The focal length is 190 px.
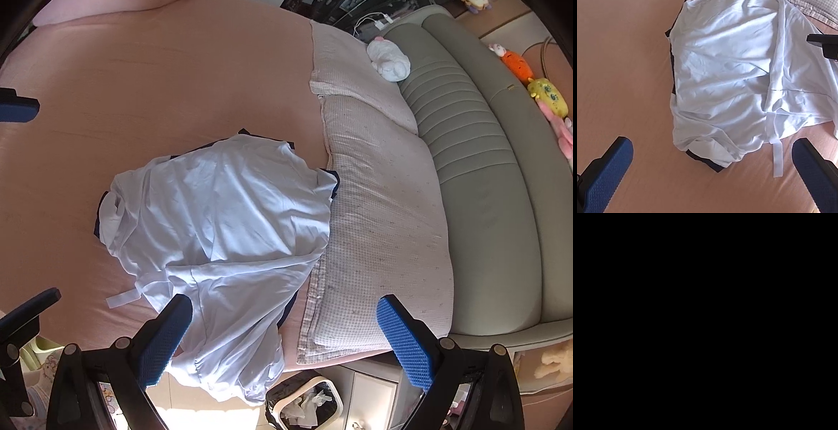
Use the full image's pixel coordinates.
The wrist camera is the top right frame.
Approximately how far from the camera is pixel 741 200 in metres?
0.303

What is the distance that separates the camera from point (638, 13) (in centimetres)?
47.4

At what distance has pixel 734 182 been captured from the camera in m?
0.313

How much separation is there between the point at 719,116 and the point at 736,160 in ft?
0.249

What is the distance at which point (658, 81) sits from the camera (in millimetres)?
402

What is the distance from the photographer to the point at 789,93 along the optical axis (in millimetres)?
290

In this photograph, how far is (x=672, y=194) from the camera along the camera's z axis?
1.109 ft

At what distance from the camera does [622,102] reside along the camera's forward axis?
1.369ft

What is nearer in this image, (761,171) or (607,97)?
(761,171)

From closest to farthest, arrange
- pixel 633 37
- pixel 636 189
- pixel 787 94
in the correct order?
pixel 787 94 → pixel 636 189 → pixel 633 37

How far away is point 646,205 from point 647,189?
0.037 metres

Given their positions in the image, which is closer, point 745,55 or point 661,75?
point 745,55

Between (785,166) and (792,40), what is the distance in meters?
0.207

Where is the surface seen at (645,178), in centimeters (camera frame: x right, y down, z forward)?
(-12.5, 14.8, 35.9)

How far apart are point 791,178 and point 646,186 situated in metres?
0.271

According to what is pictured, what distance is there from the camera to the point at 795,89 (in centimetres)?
28.7

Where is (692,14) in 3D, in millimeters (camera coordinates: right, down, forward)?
(-33, -186, 362)

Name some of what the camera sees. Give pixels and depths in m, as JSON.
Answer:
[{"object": "pink bed sheet", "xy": [598, 62], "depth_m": 0.474}]
